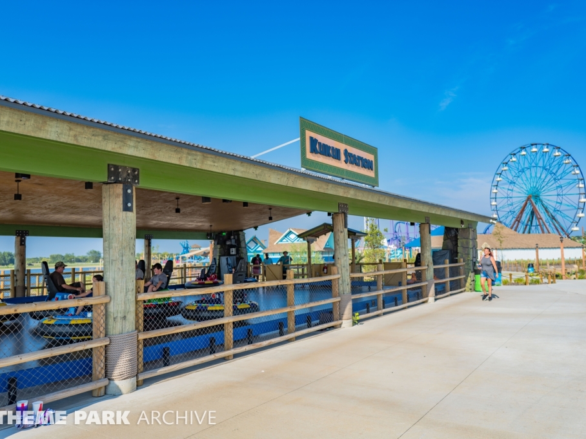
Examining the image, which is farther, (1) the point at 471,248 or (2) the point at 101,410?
(1) the point at 471,248

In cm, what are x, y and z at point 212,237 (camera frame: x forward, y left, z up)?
(2093, 392, -87)

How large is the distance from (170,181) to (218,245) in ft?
49.1

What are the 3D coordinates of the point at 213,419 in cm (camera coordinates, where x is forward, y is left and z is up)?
(411, 76, -191)

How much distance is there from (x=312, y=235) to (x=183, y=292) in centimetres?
1306

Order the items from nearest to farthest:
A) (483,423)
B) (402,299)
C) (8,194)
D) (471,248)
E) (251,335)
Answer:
(483,423) < (251,335) < (8,194) < (402,299) < (471,248)

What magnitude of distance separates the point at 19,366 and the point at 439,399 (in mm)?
5327

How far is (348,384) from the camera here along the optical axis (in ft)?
16.8

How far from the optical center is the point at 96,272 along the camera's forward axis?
56.0 feet

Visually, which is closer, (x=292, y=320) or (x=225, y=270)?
(x=292, y=320)

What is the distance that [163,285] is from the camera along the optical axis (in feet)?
31.0

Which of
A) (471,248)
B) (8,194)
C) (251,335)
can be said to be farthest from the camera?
(471,248)

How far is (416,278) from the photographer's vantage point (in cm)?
1444

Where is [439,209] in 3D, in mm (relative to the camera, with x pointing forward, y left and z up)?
(13537, -4619, 325)

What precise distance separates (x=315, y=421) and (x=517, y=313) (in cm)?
843

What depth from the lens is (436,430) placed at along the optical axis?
3.74 metres

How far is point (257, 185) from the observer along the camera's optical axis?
7518mm

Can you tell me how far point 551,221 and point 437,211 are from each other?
33533mm

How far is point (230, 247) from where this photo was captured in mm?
20403

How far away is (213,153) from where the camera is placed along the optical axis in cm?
582

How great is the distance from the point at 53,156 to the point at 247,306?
5664mm

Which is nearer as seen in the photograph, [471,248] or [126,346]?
[126,346]

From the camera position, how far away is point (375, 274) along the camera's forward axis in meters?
10.2
